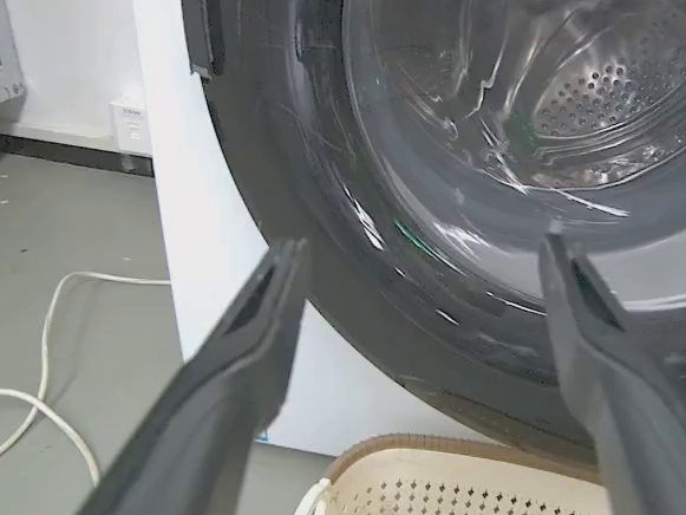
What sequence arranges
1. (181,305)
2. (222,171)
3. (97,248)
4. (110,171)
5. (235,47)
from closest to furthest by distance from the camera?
1. (235,47)
2. (222,171)
3. (181,305)
4. (97,248)
5. (110,171)

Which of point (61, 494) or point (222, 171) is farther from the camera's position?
point (61, 494)

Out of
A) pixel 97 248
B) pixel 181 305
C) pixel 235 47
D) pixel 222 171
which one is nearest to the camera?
pixel 235 47

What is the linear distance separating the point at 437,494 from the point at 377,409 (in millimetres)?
95

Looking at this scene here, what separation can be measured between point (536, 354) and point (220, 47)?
0.301 meters

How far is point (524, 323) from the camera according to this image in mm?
411

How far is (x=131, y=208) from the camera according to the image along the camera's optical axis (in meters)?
1.099

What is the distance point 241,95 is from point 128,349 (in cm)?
52.2

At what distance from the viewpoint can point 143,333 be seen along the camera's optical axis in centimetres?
82.9

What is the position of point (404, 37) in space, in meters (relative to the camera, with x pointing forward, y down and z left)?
(0.390, -0.152, -0.041)

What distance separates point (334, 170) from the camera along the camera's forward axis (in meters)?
0.407

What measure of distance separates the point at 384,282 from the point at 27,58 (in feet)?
3.272

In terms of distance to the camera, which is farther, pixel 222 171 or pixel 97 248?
pixel 97 248

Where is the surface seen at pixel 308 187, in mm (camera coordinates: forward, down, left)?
(410, -49, 24)

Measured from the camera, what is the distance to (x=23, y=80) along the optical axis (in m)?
1.148

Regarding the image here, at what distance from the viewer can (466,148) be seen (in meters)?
0.430

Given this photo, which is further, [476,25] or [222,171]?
[222,171]

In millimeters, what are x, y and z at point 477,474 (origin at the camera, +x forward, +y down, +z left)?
(493, 187, -115)

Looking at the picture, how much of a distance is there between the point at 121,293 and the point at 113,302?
0.84 inches

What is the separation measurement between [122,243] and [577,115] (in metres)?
0.807

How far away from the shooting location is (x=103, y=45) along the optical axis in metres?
1.069

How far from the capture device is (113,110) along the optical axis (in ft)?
3.675

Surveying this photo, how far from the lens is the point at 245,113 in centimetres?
39.2
